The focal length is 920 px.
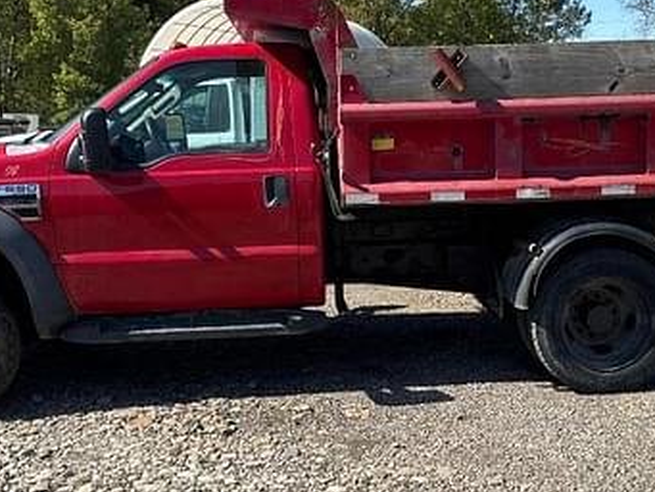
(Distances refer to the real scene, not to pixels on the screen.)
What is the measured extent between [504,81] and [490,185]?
63 centimetres

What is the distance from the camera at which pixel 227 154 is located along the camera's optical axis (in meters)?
5.56

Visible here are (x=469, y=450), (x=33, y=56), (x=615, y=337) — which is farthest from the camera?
(x=33, y=56)

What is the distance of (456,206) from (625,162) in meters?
1.08

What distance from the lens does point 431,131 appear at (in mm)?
5529

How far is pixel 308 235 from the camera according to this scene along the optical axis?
5651 mm

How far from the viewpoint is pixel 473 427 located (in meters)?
5.15

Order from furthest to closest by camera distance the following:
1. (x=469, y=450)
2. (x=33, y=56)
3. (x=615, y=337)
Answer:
(x=33, y=56)
(x=615, y=337)
(x=469, y=450)

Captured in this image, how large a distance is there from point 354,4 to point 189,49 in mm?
23287

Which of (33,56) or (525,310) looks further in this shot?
(33,56)

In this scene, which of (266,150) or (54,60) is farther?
(54,60)

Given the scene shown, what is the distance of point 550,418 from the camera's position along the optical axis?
208 inches

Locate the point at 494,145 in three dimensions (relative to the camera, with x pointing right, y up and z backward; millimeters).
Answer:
(1020, 616, -5527)

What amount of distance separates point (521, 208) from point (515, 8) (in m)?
23.0

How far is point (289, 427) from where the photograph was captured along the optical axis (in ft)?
17.3

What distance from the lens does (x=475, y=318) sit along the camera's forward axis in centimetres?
776

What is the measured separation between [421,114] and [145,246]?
184 centimetres

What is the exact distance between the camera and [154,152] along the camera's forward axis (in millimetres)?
5537

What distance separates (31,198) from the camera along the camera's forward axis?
5.45m

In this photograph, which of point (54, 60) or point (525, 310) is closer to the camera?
point (525, 310)

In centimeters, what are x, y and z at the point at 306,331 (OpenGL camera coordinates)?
(-12, -52, -559)

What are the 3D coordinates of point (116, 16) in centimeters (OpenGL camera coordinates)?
(-814, 888, -3556)

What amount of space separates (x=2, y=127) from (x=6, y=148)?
63.7 ft
